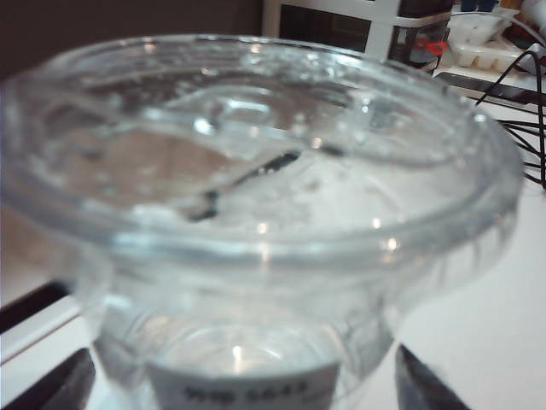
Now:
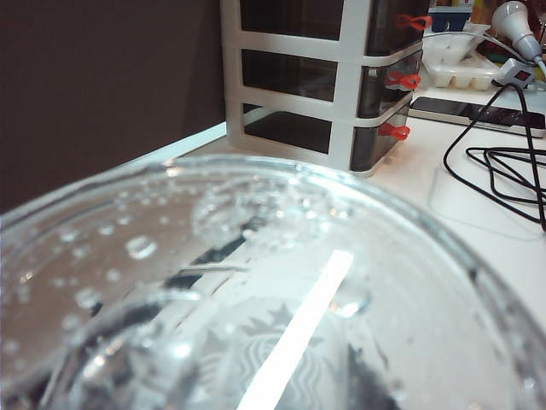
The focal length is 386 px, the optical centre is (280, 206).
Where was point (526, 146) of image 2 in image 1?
[537, 122]
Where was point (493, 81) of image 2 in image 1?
[515, 65]
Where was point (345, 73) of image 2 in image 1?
[378, 31]
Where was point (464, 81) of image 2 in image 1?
[487, 61]
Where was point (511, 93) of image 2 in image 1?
[531, 78]
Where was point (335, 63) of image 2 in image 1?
[369, 22]
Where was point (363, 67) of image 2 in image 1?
[394, 27]
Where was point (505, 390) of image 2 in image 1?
[491, 293]
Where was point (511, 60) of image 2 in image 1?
[535, 45]
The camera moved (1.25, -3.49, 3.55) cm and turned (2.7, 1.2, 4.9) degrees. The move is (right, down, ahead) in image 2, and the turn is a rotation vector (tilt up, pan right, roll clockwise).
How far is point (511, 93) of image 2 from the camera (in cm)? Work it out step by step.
Same point in image 1: (531, 78)
Lens distortion: small
Without the rotation = (531, 78) rotated by (-2.7, -1.2, -4.9) degrees = (505, 79)
Disparity in y = 79 - 93 = -14 px
Pixels from centre = 79 - 206 = -127 px
Depth = (focal length * move down - pixels from centre * move ahead) / disparity = (386 * (-3.49) - (-127) * 3.55) / (-14) = (-1347.14 - (-450.85)) / (-14) = -896.29 / (-14) = 64.0 cm
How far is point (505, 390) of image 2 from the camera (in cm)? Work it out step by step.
Same point in image 1: (491, 293)
Lens distortion: small
Without the rotation = (491, 293) rotated by (-2.7, -1.2, -4.9) degrees = (490, 293)
Disparity in y = 293 - 390 = -97 px
Pixels from centre = 293 - 206 = 87 px
Depth = (focal length * move down - pixels from centre * move ahead) / disparity = (386 * (-3.49) - 87 * 3.55) / (-97) = (-1347.14 - 308.85) / (-97) = -1655.99 / (-97) = 17.1 cm
